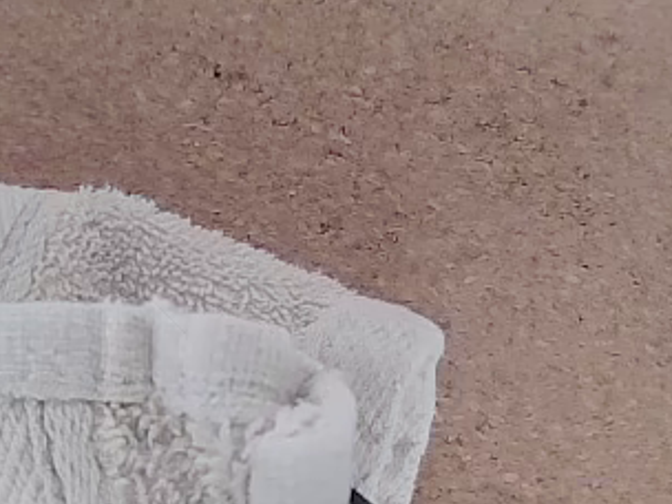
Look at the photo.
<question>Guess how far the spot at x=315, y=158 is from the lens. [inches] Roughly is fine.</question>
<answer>9</answer>
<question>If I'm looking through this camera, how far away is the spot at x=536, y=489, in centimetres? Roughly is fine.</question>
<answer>20</answer>
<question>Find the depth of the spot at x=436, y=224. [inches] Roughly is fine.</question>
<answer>9</answer>
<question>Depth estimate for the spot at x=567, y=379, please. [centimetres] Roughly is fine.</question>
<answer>21</answer>
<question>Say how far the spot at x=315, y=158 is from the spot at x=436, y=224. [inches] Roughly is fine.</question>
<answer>1</answer>
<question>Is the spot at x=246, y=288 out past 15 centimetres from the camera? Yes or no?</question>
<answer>yes</answer>
